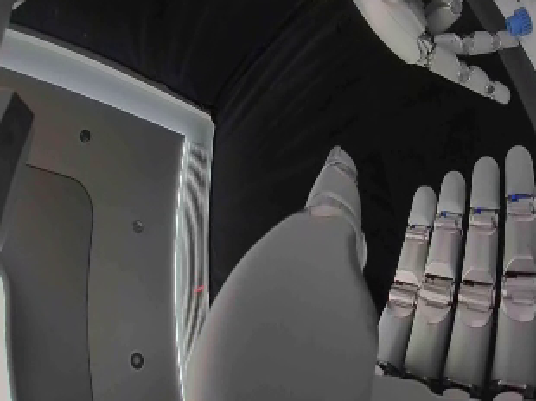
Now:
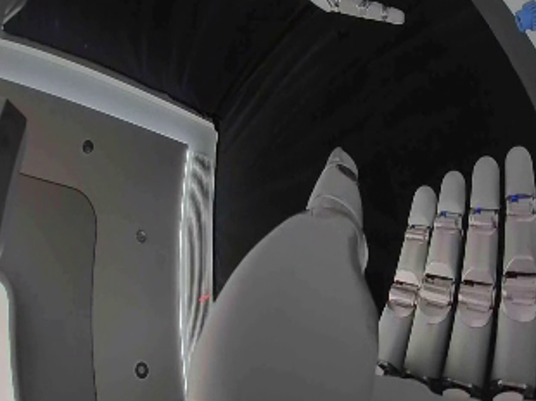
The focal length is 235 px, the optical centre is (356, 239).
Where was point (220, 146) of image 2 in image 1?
[217, 137]
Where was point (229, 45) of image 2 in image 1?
[228, 38]
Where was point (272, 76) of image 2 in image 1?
[270, 70]
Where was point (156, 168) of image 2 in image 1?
[153, 159]
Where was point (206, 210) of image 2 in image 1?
[203, 201]
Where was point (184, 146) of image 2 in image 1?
[181, 137]
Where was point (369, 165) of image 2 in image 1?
[365, 159]
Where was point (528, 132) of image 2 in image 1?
[520, 132]
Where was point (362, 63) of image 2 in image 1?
[360, 60]
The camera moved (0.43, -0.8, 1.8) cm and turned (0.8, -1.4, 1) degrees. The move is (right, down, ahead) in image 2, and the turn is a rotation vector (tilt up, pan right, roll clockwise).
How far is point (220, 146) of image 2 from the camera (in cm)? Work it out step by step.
Match in image 1: (217, 137)
Lens distortion: too large to triangulate
Estimated depth ≈ 153.0 cm
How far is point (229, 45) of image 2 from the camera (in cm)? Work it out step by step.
Match in image 1: (228, 38)
Lens distortion: too large to triangulate
Estimated depth ≈ 116.3 cm
